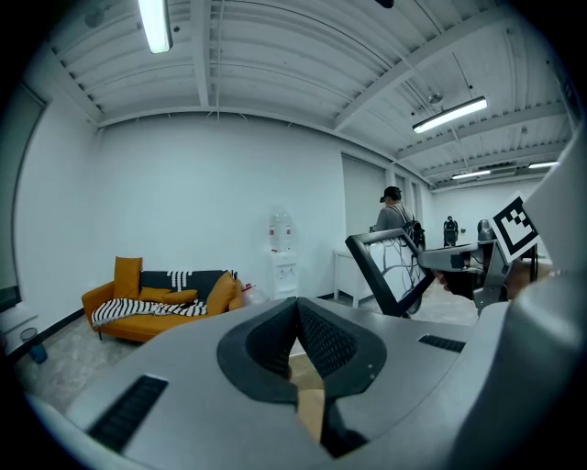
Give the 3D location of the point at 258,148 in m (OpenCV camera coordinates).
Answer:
(-0.484, -1.103, 1.643)

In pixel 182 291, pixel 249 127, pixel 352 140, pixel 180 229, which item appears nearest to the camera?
pixel 182 291

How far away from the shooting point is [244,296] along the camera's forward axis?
1.41 m

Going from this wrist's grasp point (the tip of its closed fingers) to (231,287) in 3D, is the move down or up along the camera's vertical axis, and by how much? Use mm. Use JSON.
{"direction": "down", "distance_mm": 406}

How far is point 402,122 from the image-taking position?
5.178 feet

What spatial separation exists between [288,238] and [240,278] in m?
0.77

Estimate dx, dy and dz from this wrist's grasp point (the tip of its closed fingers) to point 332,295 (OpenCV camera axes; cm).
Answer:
(59.8, 97.3, 197.3)

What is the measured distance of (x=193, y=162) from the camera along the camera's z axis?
4.416 ft

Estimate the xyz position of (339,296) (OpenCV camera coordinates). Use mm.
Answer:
(736, 1058, 2097)

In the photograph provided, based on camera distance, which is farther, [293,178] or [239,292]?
[293,178]

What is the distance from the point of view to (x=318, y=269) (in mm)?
1980

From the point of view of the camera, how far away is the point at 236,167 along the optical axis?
1.55m

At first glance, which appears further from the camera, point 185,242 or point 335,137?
point 335,137

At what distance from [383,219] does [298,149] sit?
4.927 ft

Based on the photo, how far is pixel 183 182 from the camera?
1317 mm

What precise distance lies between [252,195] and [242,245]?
0.62 m

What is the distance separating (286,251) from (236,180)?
1058mm

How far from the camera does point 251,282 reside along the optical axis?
1.62 metres

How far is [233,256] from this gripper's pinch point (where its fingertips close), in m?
1.63

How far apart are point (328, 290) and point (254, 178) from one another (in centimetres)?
194.8

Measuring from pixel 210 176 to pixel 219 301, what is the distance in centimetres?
136.2

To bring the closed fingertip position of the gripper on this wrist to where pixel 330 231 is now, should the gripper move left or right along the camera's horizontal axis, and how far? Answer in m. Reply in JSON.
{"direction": "right", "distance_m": 0.531}

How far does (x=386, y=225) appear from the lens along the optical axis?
124.7 cm

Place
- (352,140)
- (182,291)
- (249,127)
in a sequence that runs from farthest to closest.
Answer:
(352,140) → (249,127) → (182,291)

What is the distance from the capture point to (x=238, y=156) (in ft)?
5.09

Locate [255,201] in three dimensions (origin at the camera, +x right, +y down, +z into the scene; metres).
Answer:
(-0.483, -0.369, 1.643)

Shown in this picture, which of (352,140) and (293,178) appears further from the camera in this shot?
(352,140)
